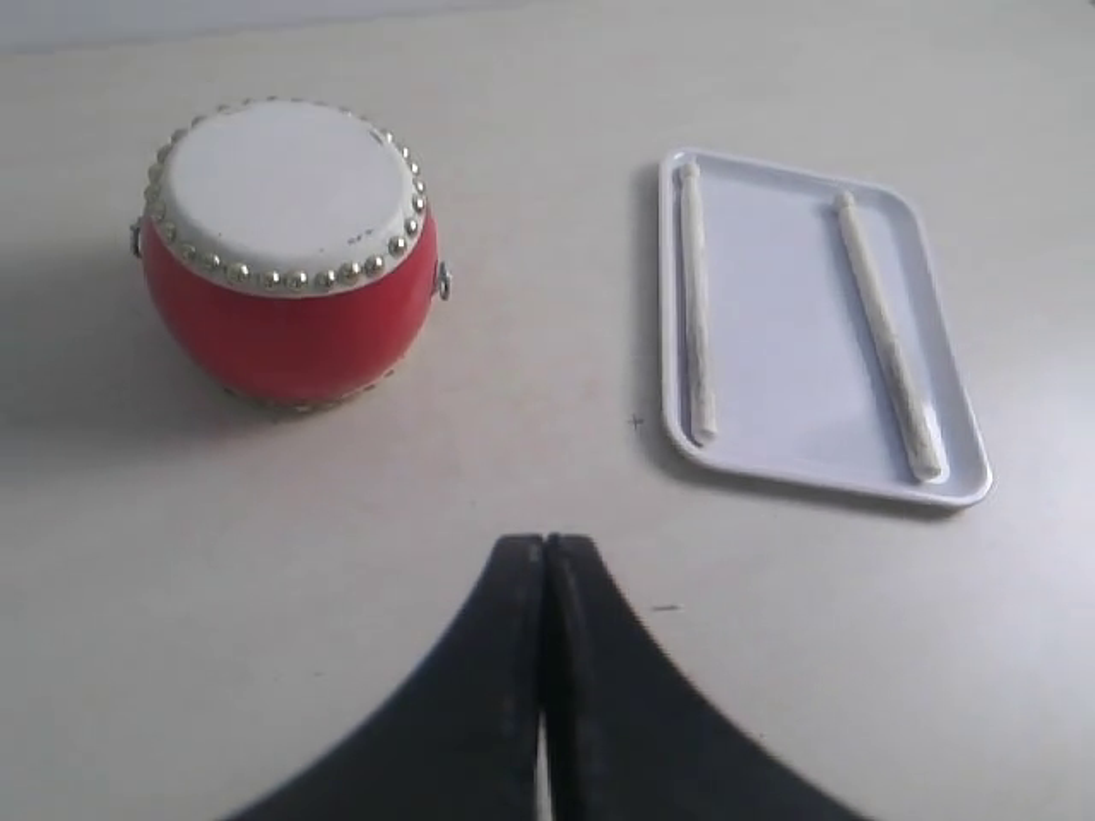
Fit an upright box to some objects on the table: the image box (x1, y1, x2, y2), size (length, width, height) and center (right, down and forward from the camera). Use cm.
- red drum: [133, 97, 450, 407]; [12.2, 12.1, 10.8]; [-12.3, -6.4, 41.5] cm

